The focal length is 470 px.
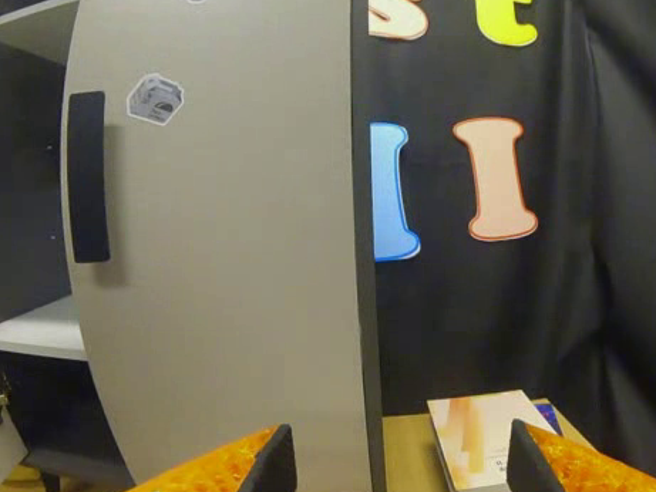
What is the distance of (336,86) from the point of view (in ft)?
1.23

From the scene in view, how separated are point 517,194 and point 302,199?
69.7 centimetres

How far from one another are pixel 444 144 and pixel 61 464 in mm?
966

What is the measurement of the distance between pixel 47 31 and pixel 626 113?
113.0cm

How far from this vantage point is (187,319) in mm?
387

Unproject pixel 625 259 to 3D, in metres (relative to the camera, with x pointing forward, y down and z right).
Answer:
(0.861, 0.037, 0.663)

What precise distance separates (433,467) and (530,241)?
601 mm

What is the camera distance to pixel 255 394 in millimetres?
409

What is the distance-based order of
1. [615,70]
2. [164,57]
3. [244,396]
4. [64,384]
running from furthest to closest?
[615,70]
[64,384]
[244,396]
[164,57]

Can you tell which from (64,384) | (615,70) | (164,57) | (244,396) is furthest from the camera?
(615,70)

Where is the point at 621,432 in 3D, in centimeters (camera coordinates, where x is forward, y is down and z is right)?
(84.0, 52.5, 68.4)

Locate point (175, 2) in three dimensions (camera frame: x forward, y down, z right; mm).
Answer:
(333, -240, -144)

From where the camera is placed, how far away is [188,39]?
34.2cm

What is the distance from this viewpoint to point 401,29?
2.947ft

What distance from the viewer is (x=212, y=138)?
1.195 feet

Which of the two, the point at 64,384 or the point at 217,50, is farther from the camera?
the point at 64,384

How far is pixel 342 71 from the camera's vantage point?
373mm

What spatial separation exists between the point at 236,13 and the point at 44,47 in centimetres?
40.2

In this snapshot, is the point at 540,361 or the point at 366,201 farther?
the point at 540,361

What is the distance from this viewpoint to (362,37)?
37.1 centimetres

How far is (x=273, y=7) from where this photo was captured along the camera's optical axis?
13.91 inches

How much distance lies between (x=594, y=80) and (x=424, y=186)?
576 millimetres

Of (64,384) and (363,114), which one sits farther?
(64,384)
